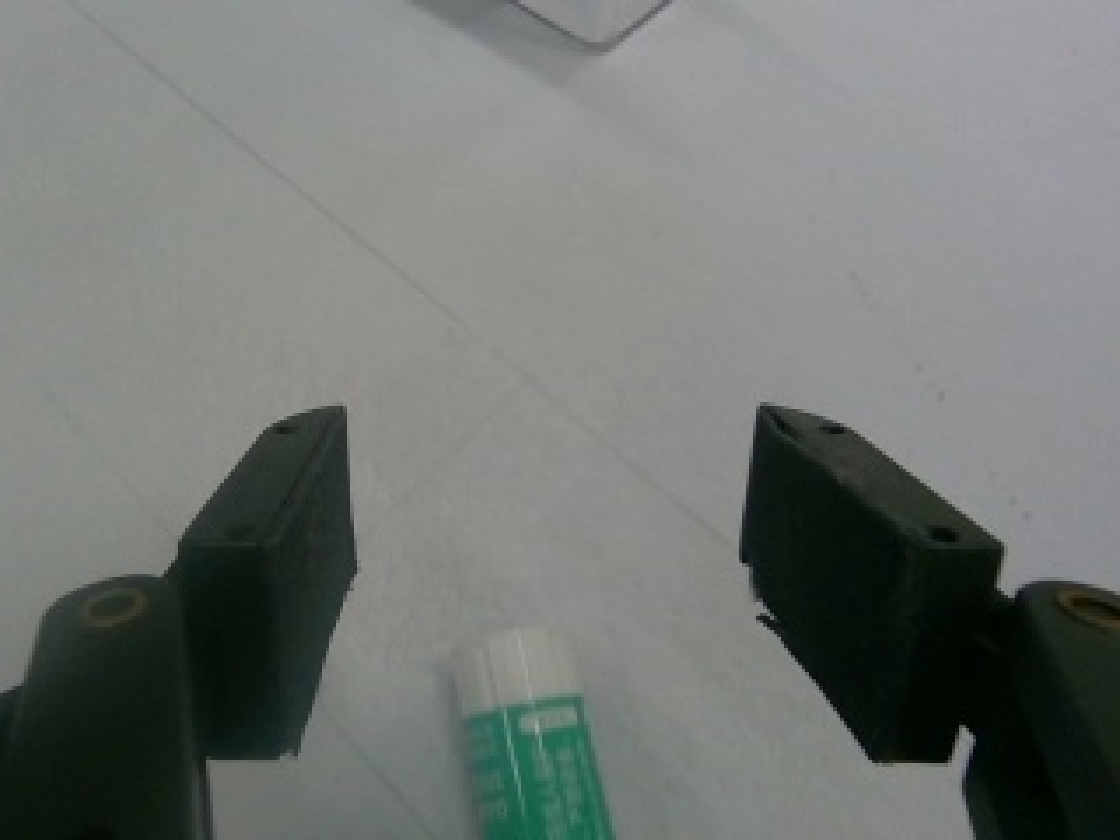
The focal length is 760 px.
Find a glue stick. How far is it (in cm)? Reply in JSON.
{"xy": [530, 757], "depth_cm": 14.7}
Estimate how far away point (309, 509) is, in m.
0.081
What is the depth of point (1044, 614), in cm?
6.4
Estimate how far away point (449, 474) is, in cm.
19.1
